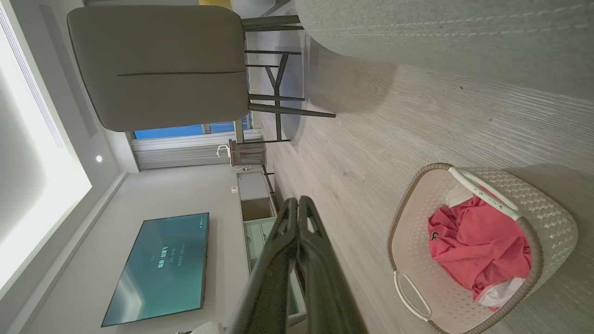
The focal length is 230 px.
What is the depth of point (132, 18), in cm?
68.9
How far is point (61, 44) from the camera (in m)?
2.457
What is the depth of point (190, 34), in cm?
76.7
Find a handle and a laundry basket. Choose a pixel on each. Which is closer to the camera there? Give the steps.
Handle: at (469, 177), depth ≈ 33.6 cm
Laundry basket: at (434, 296), depth ≈ 45.9 cm
Compare the depths: 33.6 < 45.9
Closer: handle
